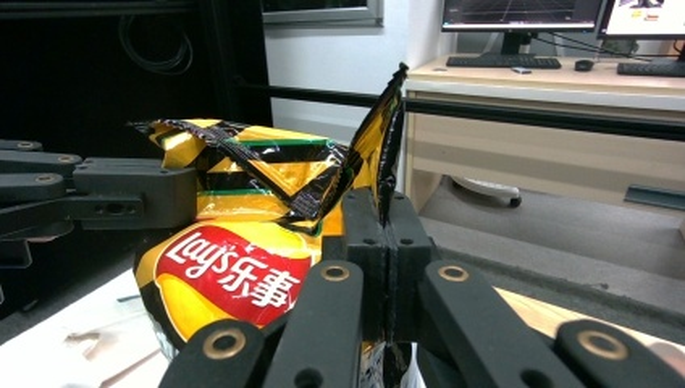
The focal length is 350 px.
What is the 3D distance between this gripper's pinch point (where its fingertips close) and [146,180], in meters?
0.09

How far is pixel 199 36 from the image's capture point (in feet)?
4.73

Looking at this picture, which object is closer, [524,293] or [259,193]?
[259,193]

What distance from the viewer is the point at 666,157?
1.10 m

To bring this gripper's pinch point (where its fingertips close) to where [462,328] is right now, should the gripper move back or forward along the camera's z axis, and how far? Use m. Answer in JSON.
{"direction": "back", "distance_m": 0.058}

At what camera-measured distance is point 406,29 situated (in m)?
1.32

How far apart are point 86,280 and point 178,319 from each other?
1675mm

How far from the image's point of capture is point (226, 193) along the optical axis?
0.16 m

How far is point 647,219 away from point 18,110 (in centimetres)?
255.8

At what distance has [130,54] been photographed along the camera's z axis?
4.180 ft

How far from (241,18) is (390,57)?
597 millimetres

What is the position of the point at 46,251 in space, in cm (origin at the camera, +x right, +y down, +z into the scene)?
(-109.0, 21.2, 128.4)

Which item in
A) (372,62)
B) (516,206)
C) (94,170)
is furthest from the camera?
(516,206)

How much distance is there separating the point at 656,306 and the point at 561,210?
0.63m

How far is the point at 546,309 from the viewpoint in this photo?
490 mm

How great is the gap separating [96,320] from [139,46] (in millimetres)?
1177

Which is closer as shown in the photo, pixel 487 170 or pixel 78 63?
pixel 78 63

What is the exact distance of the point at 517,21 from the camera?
145.9cm

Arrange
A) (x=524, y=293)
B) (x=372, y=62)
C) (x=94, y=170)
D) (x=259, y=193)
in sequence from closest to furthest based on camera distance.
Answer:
(x=94, y=170) < (x=259, y=193) < (x=524, y=293) < (x=372, y=62)

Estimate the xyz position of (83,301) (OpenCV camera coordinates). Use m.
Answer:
(-0.380, 0.158, 0.512)

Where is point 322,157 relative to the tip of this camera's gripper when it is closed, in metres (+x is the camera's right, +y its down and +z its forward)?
(-0.018, -0.024, 0.059)

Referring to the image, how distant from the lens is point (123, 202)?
0.13m

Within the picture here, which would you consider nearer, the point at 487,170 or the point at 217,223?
the point at 217,223

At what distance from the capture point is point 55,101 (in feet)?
3.73

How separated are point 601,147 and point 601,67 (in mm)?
374

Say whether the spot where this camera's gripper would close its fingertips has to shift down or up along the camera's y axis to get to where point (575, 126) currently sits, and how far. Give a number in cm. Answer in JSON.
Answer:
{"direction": "up", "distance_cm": 18.1}

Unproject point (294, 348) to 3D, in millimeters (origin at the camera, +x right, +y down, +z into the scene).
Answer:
(-7, 22, 50)
